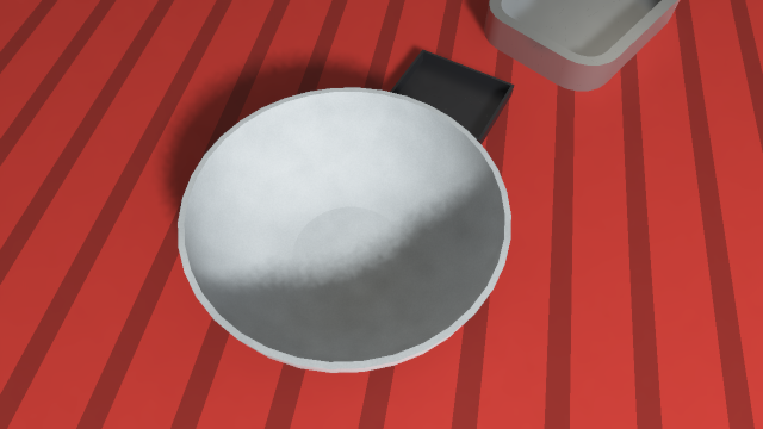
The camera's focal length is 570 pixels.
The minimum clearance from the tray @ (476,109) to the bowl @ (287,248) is 3.9 cm.
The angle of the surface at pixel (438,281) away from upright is 55 deg.
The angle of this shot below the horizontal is 57 deg.
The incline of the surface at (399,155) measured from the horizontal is 49 deg.
